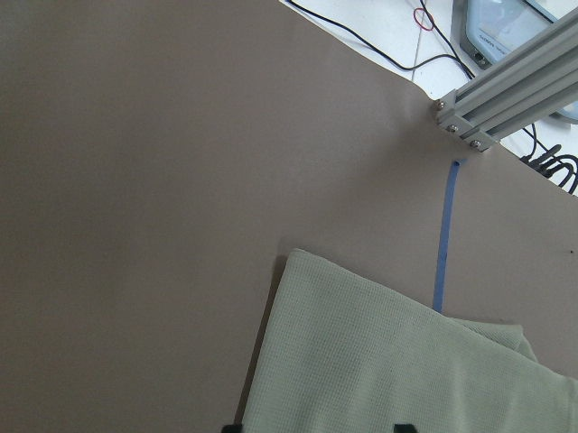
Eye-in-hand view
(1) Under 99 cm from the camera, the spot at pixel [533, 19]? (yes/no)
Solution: yes
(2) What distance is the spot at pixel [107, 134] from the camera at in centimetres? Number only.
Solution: 27.1
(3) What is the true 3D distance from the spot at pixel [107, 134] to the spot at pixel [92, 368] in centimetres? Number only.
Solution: 14.3
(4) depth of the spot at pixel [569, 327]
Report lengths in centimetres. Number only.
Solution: 42.8
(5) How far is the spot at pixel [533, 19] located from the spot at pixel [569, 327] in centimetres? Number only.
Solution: 61.2
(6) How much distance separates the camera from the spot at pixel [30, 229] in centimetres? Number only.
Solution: 23.5
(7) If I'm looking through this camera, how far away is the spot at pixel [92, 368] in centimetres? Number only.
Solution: 22.9
